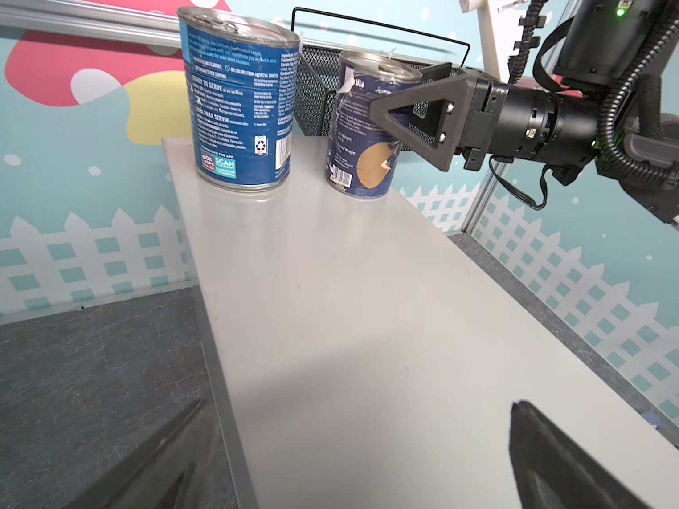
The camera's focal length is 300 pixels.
Q1. Need depth of point (544,260) from the camera.
A1. approx. 80.3 centimeters

Q2. Please tell me whether point (222,197) or point (97,465) is farther from the camera.
A2. point (97,465)

Q3. ok so point (175,471) and point (47,263), which one is further away from the camera in this shot
A3. point (47,263)

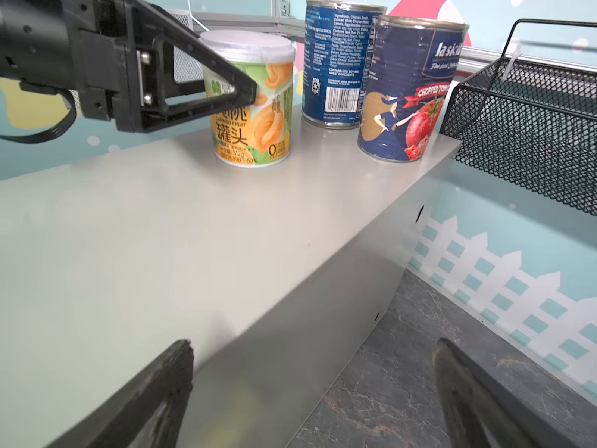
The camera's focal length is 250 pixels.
Q4. Need depth of point (205,320) from the camera.
A4. approx. 12.2 centimeters

Q5. Please tell me whether point (249,248) or point (524,90) is farther from the camera.
A5. point (524,90)

Q6. ok so point (346,61) and point (242,174), which one is further away from the camera in this shot
A6. point (346,61)

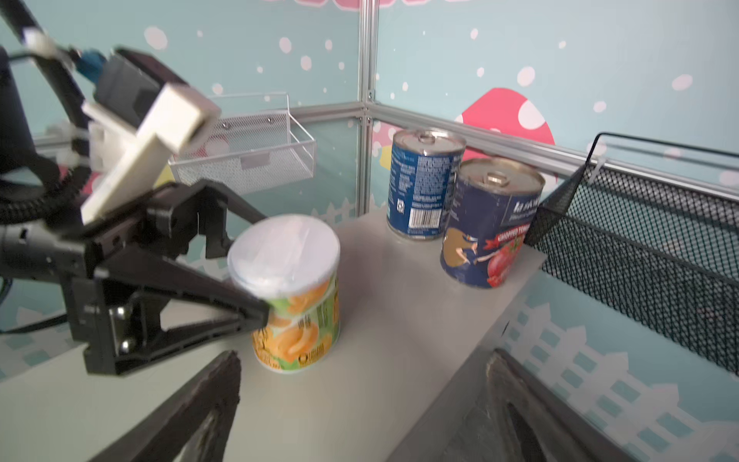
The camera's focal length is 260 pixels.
Q7. Need depth of point (544,447) from the camera.
A7. approx. 6.5 centimeters

Q8. Please tell me whether point (536,127) or point (634,175) is farther from the camera.
A8. point (536,127)

Q9. ok so point (283,400) and point (386,26), which one is further away from the camera in this shot
A9. point (386,26)

